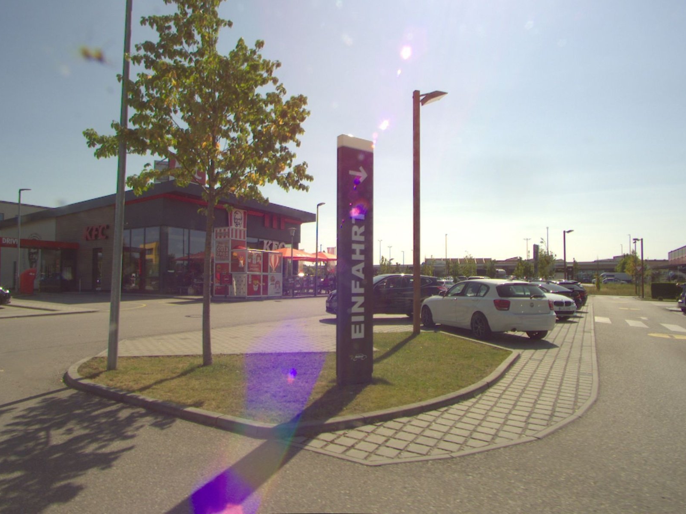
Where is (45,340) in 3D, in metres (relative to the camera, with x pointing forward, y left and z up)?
(8.68, 6.38, -1.72)

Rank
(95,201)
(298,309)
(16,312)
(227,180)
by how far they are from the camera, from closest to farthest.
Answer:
(227,180)
(16,312)
(298,309)
(95,201)

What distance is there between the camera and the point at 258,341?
9.41 metres

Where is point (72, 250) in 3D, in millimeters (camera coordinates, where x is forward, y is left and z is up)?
(29434, 19544, 453)

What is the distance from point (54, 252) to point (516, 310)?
104 ft

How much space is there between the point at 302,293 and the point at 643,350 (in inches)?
915

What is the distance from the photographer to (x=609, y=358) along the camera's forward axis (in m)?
8.31

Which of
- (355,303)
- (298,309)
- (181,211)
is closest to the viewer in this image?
(355,303)

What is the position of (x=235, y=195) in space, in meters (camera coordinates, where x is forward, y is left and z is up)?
(6.17, 1.59, 0.87)

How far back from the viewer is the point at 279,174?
586 cm

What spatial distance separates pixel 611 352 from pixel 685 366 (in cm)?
148

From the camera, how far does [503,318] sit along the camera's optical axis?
9.76 m

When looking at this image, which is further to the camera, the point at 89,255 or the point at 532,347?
the point at 89,255

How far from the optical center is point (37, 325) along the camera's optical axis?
1072 cm

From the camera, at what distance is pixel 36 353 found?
289 inches

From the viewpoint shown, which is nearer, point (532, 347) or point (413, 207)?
point (532, 347)

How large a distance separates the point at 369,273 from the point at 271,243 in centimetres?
2902

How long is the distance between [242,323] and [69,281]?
911 inches

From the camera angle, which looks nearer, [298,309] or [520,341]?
[520,341]

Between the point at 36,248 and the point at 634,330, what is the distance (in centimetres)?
3501

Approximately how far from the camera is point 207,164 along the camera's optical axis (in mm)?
6437

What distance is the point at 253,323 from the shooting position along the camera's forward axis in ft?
43.3

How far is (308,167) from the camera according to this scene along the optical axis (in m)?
6.88
